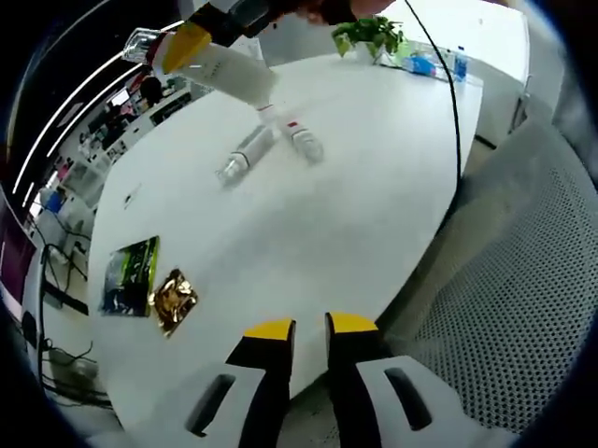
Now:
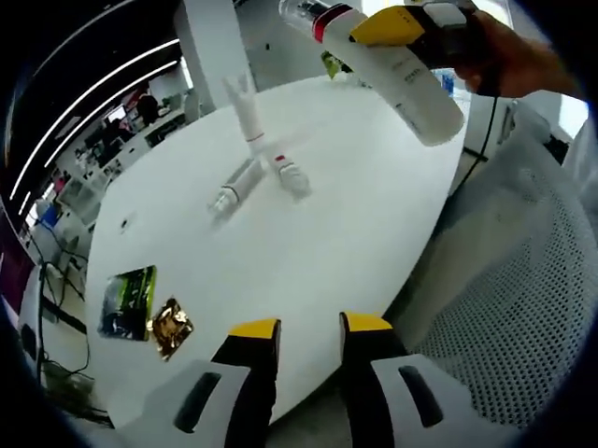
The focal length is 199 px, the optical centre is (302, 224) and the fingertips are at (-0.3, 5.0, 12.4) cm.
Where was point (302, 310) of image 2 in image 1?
[313, 284]
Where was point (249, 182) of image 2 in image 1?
[259, 149]
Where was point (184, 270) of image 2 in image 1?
[189, 238]
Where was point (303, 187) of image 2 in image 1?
[317, 152]
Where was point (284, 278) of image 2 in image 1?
[296, 247]
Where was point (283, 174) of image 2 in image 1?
[296, 139]
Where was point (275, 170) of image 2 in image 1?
[287, 136]
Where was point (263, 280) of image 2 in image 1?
[274, 248]
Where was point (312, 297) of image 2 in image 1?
[325, 269]
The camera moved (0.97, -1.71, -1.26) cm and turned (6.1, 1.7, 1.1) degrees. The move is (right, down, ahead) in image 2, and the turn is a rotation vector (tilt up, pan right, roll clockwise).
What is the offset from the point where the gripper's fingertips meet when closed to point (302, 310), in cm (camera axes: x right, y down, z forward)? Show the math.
Same point in image 1: (313, 284)
Lens distortion: small
Without the rotation = (313, 284) rotated by (-6.1, -1.7, -1.1) degrees = (309, 308)
Parallax in x = 309 - 302 = 7 px, too small to triangulate
Depth by eye ≈ 17.5 cm
Right of the camera ≈ 0.0 cm
Down from the camera ≈ 8.1 cm
Offset = (right, down, depth) - fingertips = (0.0, 8.1, 17.5) - (-0.3, 5.0, 12.4) = (0.3, 3.1, 5.1) cm
If I closed now, would that point be between the fingertips? no
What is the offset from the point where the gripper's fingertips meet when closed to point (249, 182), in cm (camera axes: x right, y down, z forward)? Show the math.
Same point in image 1: (259, 149)
Lens distortion: too large to triangulate
Depth by eye ≈ 30.6 cm
Right of the camera ≈ -8.6 cm
Down from the camera ≈ -6.7 cm
Offset = (right, down, depth) - fingertips = (-8.6, -6.7, 30.6) - (-0.3, 5.0, 12.4) = (-8.3, -11.7, 18.2) cm
If I closed now, would that point be between the fingertips? no
